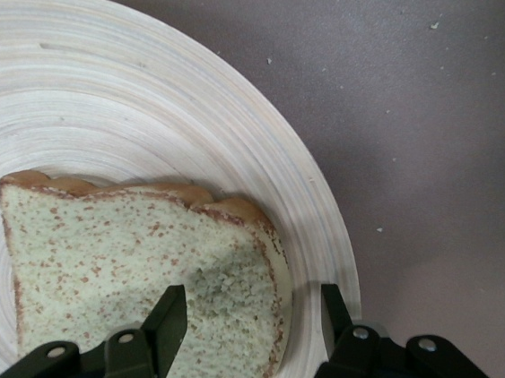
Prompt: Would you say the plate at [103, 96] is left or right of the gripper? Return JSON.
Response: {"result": "left"}

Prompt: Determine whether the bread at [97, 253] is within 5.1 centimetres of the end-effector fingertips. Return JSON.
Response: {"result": false}

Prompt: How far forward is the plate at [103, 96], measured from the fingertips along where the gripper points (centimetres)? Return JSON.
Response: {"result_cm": 0.5}

